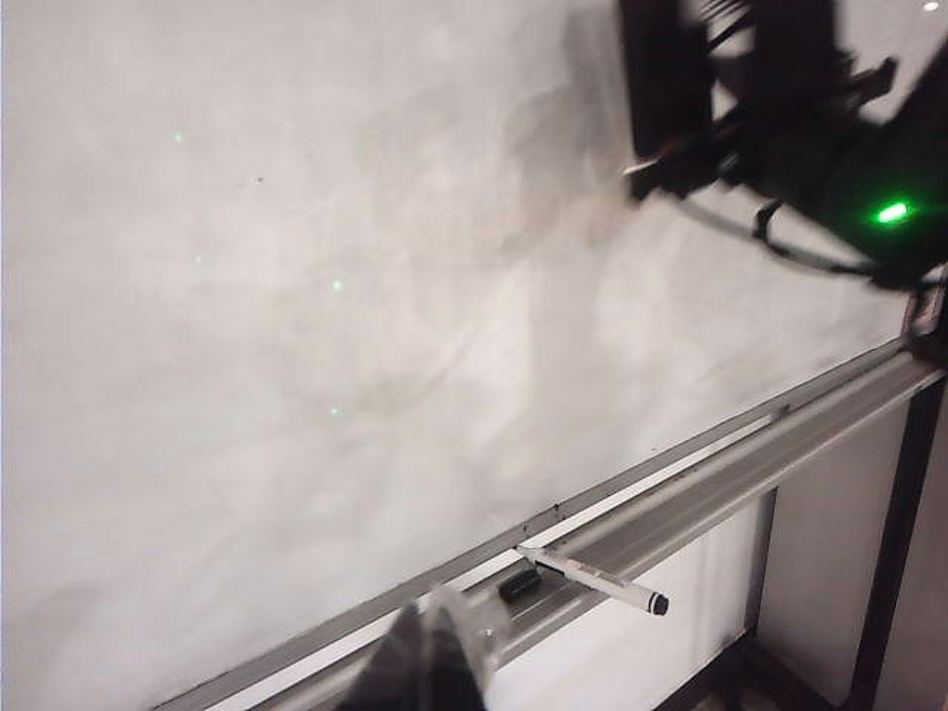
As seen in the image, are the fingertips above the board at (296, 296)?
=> No
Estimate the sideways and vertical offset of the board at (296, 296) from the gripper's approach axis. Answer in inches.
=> Left 3.9 inches / down 2.8 inches
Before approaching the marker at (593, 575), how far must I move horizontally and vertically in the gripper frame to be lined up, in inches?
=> Right 3.4 inches / down 12.3 inches
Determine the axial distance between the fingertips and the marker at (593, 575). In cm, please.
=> 30.3 centimetres
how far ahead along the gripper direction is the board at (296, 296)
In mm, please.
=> 277 millimetres
